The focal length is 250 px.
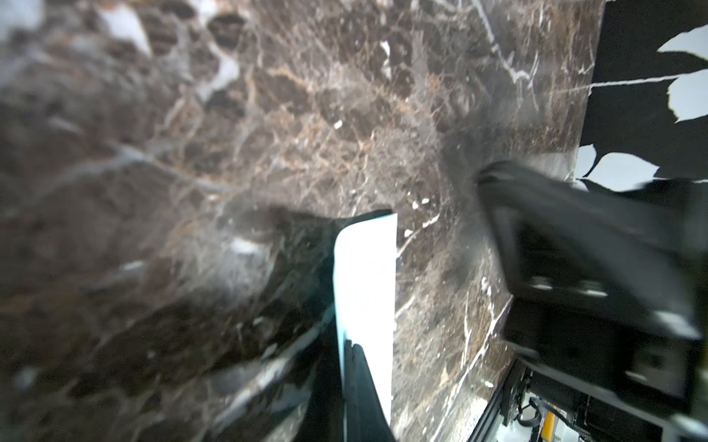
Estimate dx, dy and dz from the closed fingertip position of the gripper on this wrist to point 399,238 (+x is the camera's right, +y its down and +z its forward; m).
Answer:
(0.024, -0.040, 0.021)

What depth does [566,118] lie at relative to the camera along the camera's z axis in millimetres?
360

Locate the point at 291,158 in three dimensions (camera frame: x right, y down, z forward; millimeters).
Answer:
(-16, -15, 72)

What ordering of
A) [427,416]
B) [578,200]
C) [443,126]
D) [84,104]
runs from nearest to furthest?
[84,104]
[578,200]
[443,126]
[427,416]

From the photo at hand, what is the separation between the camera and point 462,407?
0.742ft

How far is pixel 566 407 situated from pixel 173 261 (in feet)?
1.624

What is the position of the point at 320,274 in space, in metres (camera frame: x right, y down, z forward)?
(-0.010, 0.020, 0.087)

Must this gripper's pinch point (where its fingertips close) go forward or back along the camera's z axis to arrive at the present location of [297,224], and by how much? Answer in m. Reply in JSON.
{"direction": "back", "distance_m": 0.018}

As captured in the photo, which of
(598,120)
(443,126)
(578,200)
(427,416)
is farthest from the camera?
(598,120)

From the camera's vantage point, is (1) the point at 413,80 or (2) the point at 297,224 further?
(1) the point at 413,80

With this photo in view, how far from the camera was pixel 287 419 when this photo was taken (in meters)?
0.087

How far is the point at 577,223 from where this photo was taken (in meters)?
0.090

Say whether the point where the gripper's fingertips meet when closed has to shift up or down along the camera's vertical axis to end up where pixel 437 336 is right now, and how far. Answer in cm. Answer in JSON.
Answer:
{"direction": "down", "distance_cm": 2.5}

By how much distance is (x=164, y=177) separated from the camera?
5.3cm

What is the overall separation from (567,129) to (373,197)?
0.438 metres

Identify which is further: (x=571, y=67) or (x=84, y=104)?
(x=571, y=67)

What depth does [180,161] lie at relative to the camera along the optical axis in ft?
0.178

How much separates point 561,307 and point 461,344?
98 millimetres

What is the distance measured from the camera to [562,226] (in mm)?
94

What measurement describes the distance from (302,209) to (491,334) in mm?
270

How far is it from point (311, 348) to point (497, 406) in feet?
1.246

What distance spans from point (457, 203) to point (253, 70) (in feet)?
0.437

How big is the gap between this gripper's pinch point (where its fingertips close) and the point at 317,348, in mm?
13

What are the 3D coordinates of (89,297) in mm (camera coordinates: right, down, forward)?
(-50, 15, 48)

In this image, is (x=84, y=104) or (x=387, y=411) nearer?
(x=84, y=104)

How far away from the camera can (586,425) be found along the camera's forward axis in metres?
0.309

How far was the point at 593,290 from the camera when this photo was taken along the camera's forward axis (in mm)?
99
